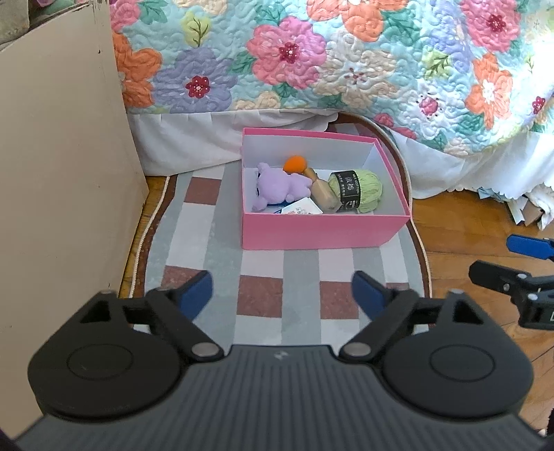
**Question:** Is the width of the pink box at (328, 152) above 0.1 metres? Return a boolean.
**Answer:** true

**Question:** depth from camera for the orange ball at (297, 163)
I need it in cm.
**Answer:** 51.2 centimetres.

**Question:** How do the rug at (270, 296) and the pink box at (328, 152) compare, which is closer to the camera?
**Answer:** It looks like the rug is nearer.

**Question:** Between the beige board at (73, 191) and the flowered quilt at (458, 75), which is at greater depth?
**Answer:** Probably the flowered quilt.

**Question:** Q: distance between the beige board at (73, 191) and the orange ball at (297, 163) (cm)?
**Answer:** Just about 40.1 centimetres.

